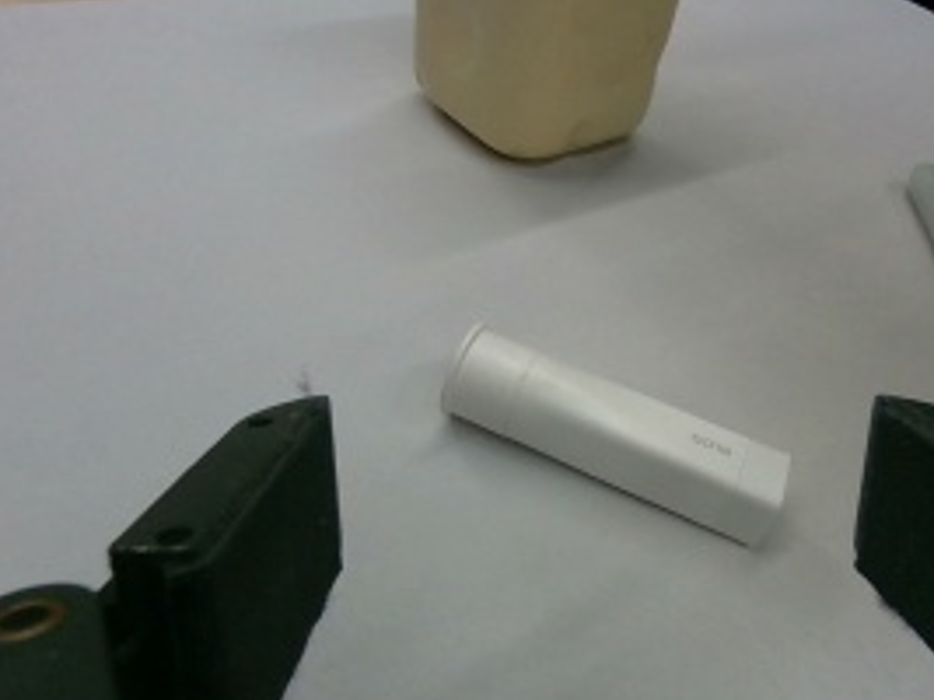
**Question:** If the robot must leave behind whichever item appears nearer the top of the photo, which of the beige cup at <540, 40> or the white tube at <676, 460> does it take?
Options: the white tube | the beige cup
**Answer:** the white tube

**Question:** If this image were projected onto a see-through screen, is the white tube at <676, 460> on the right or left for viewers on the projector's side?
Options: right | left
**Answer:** right

